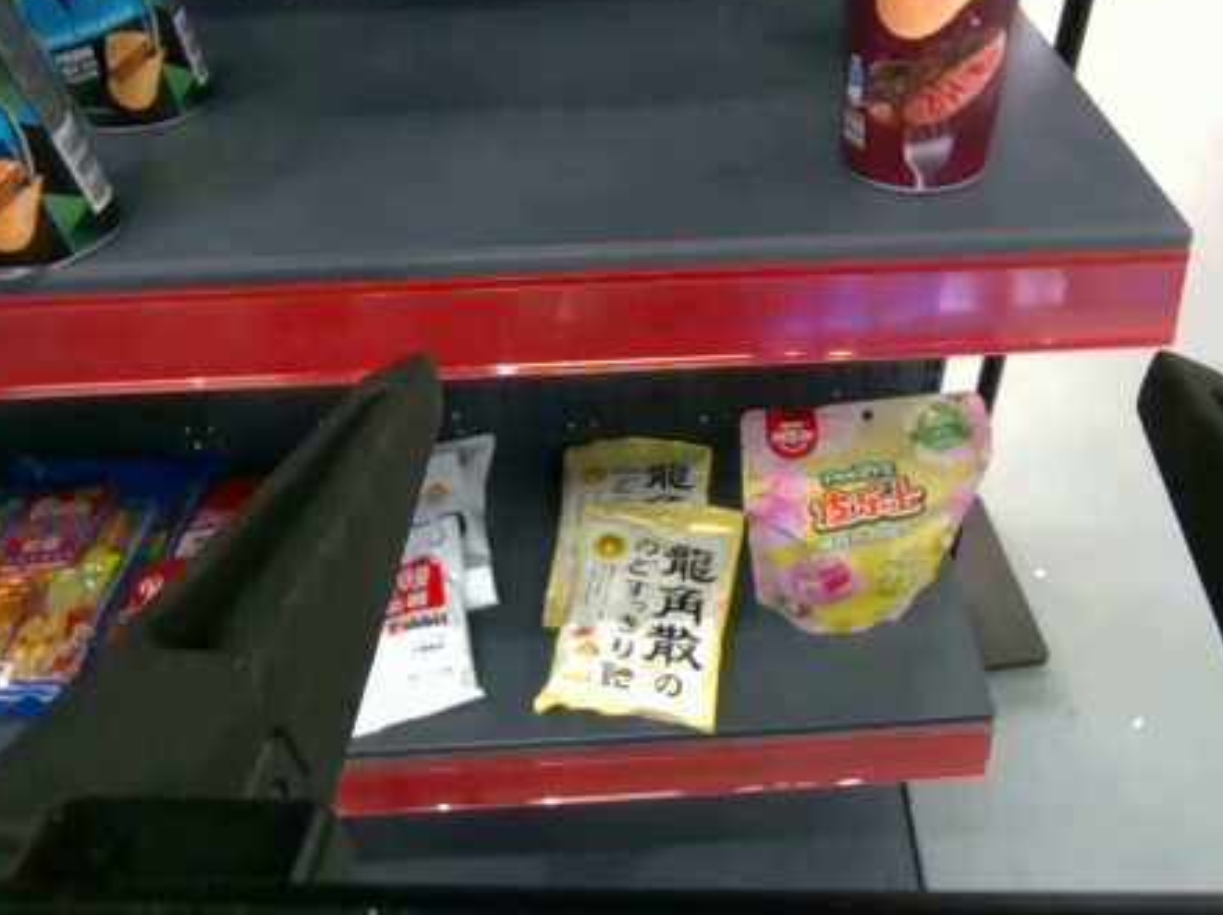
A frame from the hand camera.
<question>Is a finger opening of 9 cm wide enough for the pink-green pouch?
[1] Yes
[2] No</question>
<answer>2</answer>
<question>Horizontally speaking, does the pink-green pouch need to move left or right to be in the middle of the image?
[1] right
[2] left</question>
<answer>2</answer>
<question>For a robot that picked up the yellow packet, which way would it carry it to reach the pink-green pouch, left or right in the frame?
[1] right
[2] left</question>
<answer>1</answer>
